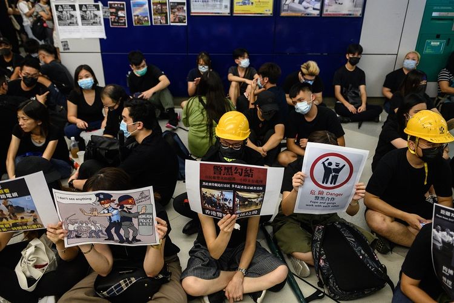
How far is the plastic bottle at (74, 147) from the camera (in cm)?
419.9
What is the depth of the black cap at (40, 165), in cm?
243.0
